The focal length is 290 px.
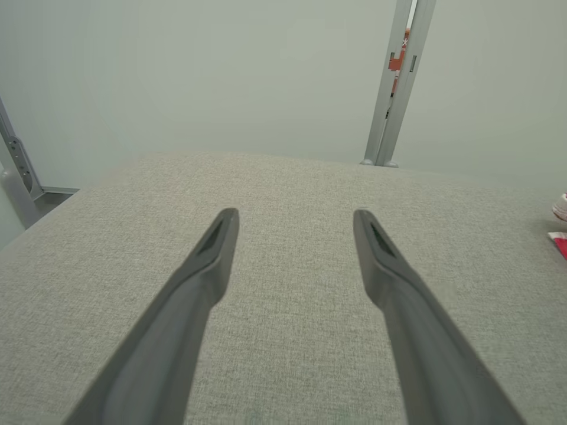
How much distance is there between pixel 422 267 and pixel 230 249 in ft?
0.72

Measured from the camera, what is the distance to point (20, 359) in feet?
0.59

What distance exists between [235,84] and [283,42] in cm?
14.5

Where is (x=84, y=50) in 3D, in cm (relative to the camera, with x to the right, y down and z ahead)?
(-46.7, -38.2, 65.4)

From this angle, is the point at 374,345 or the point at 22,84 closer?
the point at 374,345

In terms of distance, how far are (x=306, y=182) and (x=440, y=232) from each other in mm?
166

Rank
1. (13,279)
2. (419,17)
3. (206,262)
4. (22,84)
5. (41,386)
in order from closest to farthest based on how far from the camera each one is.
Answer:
1. (206,262)
2. (41,386)
3. (13,279)
4. (419,17)
5. (22,84)

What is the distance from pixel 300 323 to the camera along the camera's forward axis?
21.0 cm

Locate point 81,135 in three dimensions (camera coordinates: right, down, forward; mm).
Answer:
(-554, -212, 779)

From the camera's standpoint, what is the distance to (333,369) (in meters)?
0.19

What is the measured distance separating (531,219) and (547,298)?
0.442ft

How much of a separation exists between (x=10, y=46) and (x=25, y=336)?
823mm

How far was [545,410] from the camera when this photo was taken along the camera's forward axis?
168mm

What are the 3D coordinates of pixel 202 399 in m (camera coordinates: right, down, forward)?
(-0.047, 0.110, 0.170)

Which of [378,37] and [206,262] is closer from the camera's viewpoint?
[206,262]

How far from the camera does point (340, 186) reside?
36.8 cm

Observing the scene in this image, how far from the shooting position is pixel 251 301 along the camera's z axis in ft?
0.73

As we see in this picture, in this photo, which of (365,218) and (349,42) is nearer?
(365,218)

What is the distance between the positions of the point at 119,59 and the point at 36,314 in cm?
66.3

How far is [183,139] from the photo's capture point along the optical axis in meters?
0.77

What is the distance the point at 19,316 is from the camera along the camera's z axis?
0.21 m

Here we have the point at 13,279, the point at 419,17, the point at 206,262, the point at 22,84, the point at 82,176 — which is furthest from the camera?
the point at 82,176

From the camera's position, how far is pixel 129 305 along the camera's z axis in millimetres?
218
